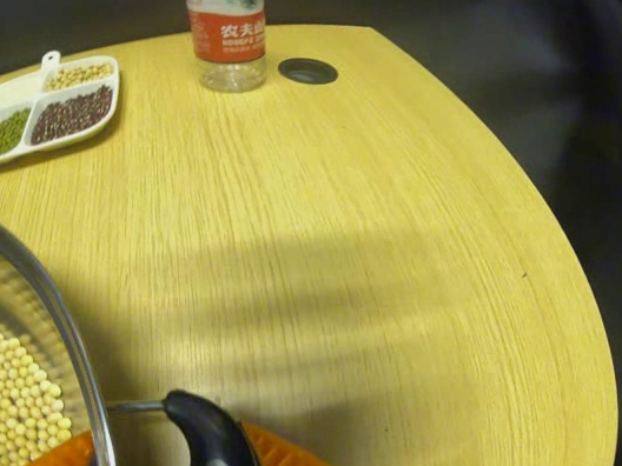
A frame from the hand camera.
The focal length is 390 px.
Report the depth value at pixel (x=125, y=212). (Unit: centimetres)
21.3 cm
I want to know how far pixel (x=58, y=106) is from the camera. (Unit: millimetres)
264 mm
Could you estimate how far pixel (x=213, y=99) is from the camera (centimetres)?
29.6 cm
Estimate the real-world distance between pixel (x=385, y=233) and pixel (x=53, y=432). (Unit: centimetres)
21.9 cm
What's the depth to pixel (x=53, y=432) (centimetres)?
12.2 cm
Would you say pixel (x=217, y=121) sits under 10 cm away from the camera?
no
